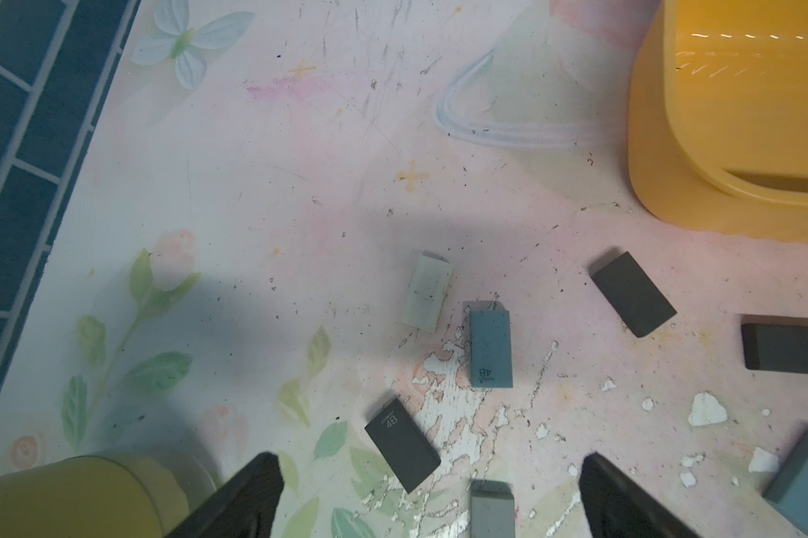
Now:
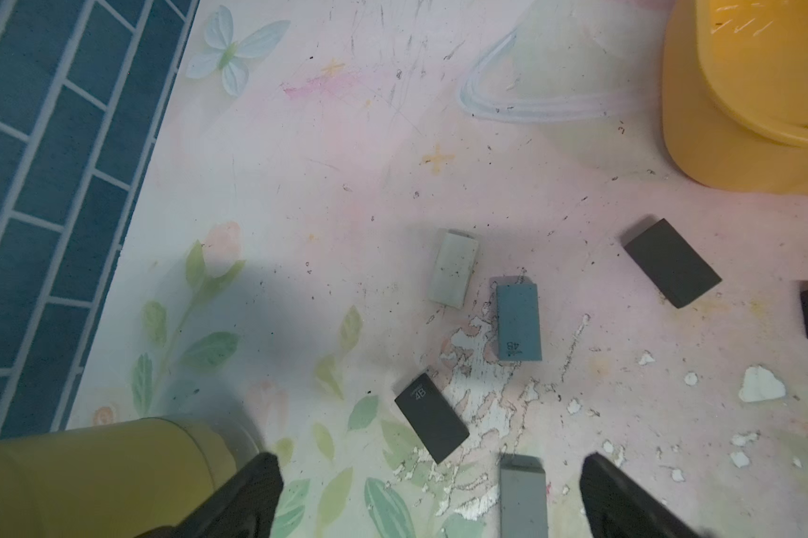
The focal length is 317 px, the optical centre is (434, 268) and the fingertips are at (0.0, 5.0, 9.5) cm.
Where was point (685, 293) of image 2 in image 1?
[645, 324]
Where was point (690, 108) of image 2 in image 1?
[654, 152]
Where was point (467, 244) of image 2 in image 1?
[441, 267]
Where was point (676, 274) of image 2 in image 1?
[638, 306]
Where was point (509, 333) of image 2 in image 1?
[481, 359]
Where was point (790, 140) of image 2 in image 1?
[737, 193]
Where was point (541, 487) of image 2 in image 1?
[510, 512]
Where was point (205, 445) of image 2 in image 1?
[152, 486]
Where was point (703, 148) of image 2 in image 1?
[664, 188]
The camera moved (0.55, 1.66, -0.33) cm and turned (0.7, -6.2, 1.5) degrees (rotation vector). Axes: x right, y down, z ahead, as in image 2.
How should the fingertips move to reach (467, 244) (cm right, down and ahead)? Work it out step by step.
Same point in image 1: (441, 267)
Lens distortion: small
Corrected for the turn = (441, 267) rotated by (-0.7, 6.2, -1.5) degrees = (476, 270)
Parallax in y = 270 - 244 = 26 px
Pixels from centre = 270 - 268 = 2 px
Depth = (focal length * move down - pixels from centre * move ahead) / parallax = (317 * 1.66 - 2 * (-0.33)) / 26 = (526.22 - (-0.66)) / 26 = 526.88 / 26 = 20.3 cm
Right of the camera = (x - centre x) * depth / focal length = (467 - 434) * 20.3 / 317 = 2.1 cm
Down from the camera = (y - centre y) * depth / focal length = (244 - 268) * 20.3 / 317 = -1.5 cm
Offset = (right, down, depth) - fingertips = (2.1, -1.5, 20.3) - (0.0, 5.0, 9.5) = (2.1, -6.5, 10.8) cm
Between the fingers? no
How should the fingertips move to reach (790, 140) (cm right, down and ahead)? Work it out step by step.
Same point in image 1: (737, 193)
Lens distortion: small
Corrected for the turn = (737, 193) rotated by (-0.7, 6.2, -1.5) degrees = (807, 179)
Parallax in y = 179 - 140 = 39 px
Pixels from centre = 179 - 268 = -89 px
Depth = (focal length * move down - pixels from centre * move ahead) / parallax = (317 * 1.66 - (-89) * (-0.33)) / 39 = (526.22 - 29.37) / 39 = 496.85 / 39 = 12.7 cm
Right of the camera ≈ 14.3 cm
Down from the camera ≈ -4.9 cm
Offset = (right, down, depth) - fingertips = (14.3, -4.9, 12.7) - (0.0, 5.0, 9.5) = (14.3, -9.9, 3.2) cm
Between the fingers? no
